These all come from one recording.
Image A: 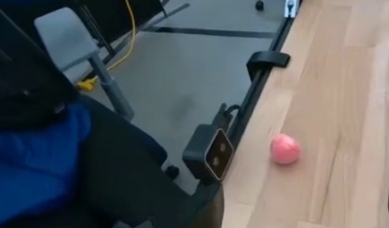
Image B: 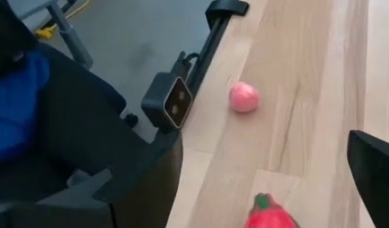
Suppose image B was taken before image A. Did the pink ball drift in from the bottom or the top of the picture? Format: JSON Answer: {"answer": "the top"}
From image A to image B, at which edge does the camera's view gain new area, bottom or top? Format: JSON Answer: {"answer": "bottom"}
